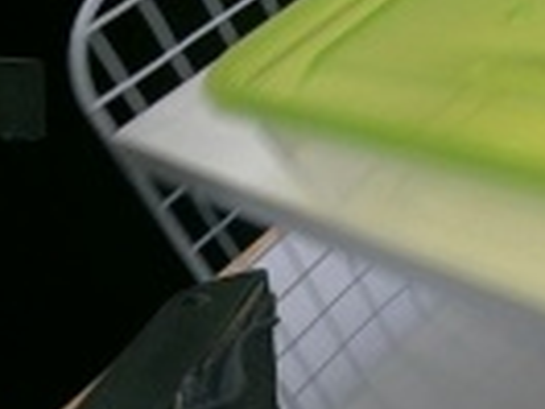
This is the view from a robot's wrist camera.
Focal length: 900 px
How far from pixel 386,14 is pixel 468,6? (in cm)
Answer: 2.5
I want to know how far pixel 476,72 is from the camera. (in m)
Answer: 0.220
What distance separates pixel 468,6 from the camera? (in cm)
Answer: 24.9
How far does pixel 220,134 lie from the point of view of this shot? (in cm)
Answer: 34.5
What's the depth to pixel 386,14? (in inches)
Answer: 10.3
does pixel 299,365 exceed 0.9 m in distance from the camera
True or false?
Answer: False.
